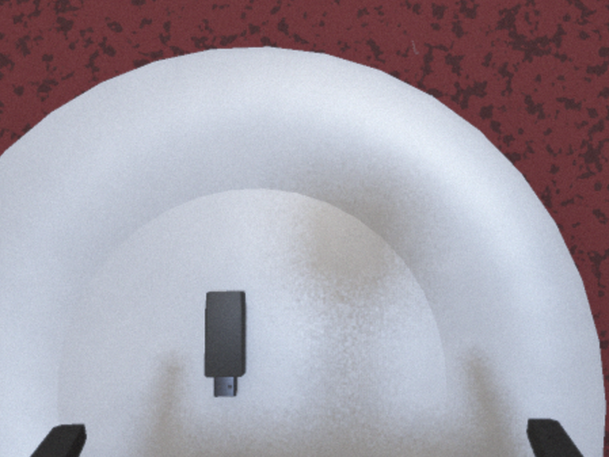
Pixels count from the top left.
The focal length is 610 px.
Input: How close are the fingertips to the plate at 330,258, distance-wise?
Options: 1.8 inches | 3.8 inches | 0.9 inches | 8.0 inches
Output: 3.8 inches
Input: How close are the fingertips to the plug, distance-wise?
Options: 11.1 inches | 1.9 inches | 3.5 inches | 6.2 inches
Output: 3.5 inches
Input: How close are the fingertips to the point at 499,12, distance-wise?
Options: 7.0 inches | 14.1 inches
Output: 7.0 inches
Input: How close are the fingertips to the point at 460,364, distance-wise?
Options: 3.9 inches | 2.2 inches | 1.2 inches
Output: 3.9 inches
